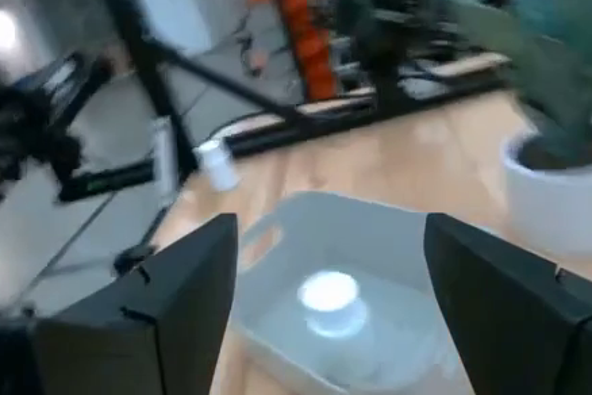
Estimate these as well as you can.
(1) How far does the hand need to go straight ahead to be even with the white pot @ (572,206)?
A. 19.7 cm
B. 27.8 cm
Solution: A.
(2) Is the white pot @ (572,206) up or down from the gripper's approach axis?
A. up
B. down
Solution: B.
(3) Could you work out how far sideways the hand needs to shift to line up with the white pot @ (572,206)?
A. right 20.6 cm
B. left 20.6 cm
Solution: A.
